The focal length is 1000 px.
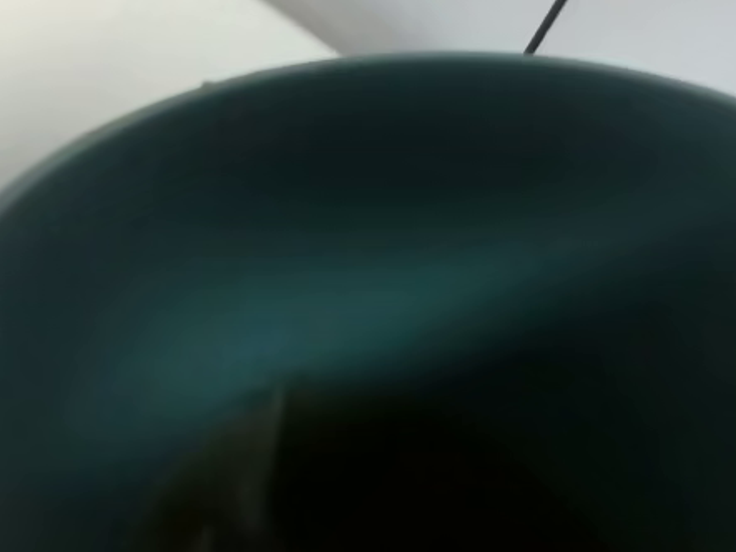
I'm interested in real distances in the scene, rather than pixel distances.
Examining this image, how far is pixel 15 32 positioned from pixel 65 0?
0.02 m

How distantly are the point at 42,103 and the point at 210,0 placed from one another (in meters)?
0.07

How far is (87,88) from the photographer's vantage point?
0.34m

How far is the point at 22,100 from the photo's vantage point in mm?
326

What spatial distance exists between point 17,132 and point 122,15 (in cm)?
6.0

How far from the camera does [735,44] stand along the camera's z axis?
0.32 m

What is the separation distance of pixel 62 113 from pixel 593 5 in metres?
0.17

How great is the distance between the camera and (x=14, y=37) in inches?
13.23

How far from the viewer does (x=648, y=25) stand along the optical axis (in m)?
0.33

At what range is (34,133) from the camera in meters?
0.32

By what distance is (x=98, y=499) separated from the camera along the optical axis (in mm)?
115

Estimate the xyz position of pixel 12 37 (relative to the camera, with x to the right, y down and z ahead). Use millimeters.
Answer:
(-114, -77, 336)

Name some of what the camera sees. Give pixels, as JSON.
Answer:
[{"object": "tumbler", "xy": [218, 303]}]

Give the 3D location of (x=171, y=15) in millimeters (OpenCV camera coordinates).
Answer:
(-68, -90, 357)

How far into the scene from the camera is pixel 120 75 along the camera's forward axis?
0.34m
